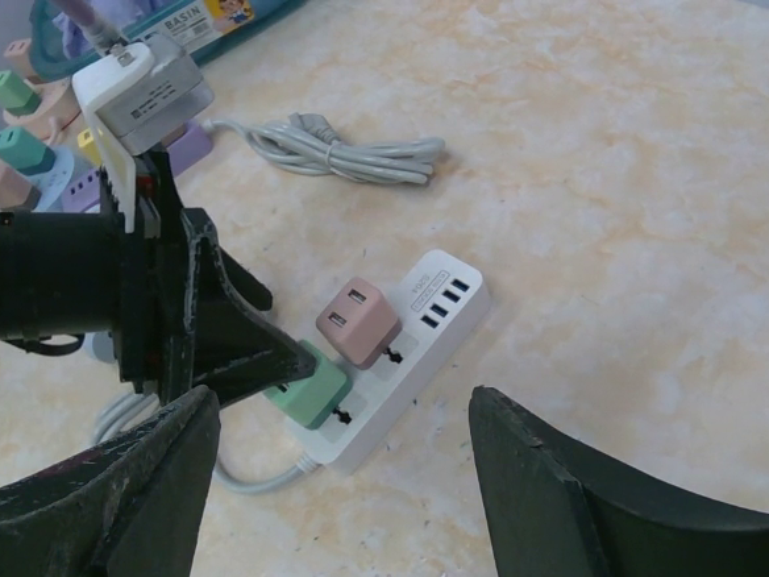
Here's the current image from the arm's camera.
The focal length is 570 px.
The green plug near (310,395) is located 186 mm from the end effector's fingertips.
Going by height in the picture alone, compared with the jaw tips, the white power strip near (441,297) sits higher.
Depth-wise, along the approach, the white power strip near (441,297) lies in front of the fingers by 170 mm.
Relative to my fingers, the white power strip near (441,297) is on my right.
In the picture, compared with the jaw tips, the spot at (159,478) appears lower.
